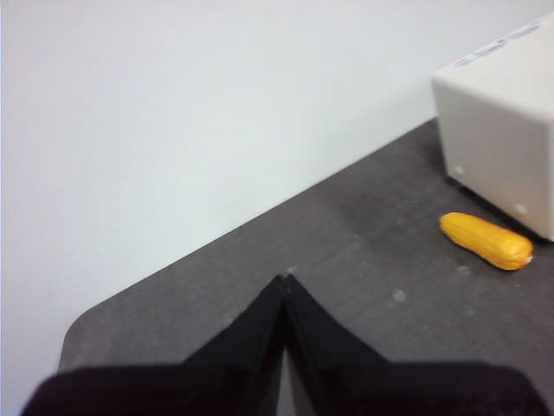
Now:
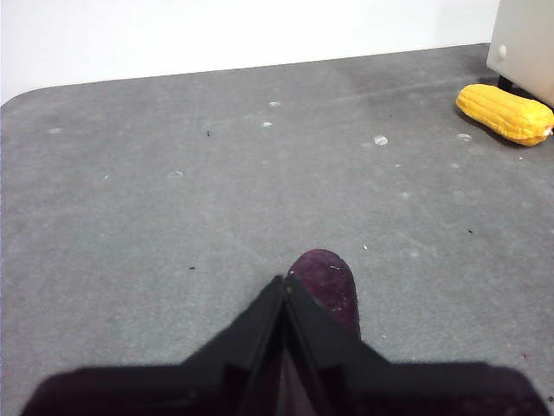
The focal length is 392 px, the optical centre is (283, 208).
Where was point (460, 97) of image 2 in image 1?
[443, 225]
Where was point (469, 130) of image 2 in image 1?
[464, 258]
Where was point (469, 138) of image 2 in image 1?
[468, 270]
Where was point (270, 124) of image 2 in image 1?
hidden
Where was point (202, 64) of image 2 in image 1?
[208, 236]
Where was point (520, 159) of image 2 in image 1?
[516, 286]
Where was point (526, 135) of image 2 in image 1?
[514, 264]
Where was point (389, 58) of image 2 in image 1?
[360, 170]
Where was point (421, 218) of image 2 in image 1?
hidden
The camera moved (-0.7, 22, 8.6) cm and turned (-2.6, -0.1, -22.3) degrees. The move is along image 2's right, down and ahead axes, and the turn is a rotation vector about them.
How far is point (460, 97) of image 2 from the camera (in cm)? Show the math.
Same point in image 1: (443, 225)
Lens distortion: small
With the camera's turn undone = (443, 225) rotated by (2.6, 0.1, 22.3) degrees = (428, 267)
Disparity in y = 267 - 97 = 170 px
Pixels from centre = 267 - 208 = 59 px
Depth = (focal length · move down - pixels from centre · move ahead) / disparity = (392 · 22 - 59 · 8.6) / 170 = (8624 - 507.4) / 170 = 8116.6 / 170 = 47.7 cm
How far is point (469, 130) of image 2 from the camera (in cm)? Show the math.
Same point in image 1: (464, 258)
Lens distortion: small
With the camera's turn undone = (464, 258) rotated by (2.6, 0.1, 22.3) degrees = (434, 305)
Disparity in y = 305 - 130 = 175 px
Pixels from centre = 305 - 208 = 97 px
Depth = (focal length · move down - pixels from centre · move ahead) / disparity = (392 · 22 - 97 · 8.6) / 175 = (8624 - 834.2) / 175 = 7789.8 / 175 = 44.5 cm
